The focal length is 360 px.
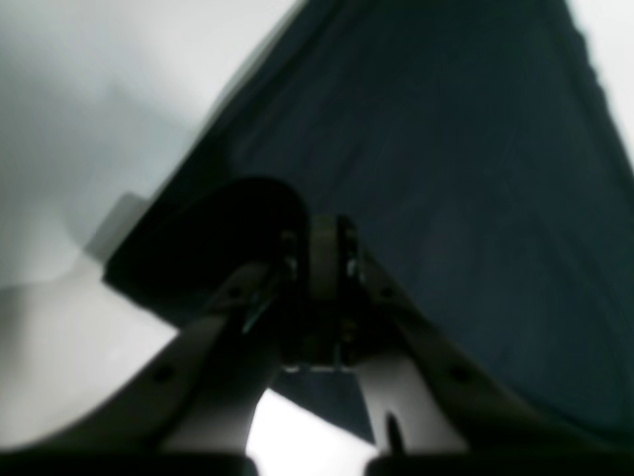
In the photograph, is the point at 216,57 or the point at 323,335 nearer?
the point at 323,335

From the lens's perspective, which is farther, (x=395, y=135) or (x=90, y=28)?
(x=395, y=135)

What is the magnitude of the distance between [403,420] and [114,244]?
12.2 centimetres

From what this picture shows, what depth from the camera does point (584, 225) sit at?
0.322 meters

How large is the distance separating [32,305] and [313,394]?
12.7 centimetres

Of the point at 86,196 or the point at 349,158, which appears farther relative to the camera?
the point at 349,158

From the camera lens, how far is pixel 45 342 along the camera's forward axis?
0.125m

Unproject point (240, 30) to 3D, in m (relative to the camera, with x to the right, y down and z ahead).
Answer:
(-0.036, -0.097, 0.168)

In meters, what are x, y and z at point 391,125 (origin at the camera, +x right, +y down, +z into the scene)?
(0.044, -0.066, 0.213)

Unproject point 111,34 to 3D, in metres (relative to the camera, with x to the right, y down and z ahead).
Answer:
(-0.079, -0.079, 0.138)

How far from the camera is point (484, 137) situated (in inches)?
10.02

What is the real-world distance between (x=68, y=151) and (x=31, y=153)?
11 millimetres

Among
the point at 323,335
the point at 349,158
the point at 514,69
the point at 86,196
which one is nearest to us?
the point at 323,335

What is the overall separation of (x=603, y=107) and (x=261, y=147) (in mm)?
363

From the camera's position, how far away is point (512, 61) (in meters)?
0.273

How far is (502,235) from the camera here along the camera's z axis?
0.790 ft

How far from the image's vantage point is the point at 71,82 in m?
0.131

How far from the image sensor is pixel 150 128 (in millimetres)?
146

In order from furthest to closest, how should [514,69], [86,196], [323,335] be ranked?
[514,69] > [86,196] > [323,335]

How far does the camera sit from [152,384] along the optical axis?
60 millimetres

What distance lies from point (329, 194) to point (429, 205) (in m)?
0.066

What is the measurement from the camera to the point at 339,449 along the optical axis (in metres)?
0.190

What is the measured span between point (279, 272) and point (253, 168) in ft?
0.286
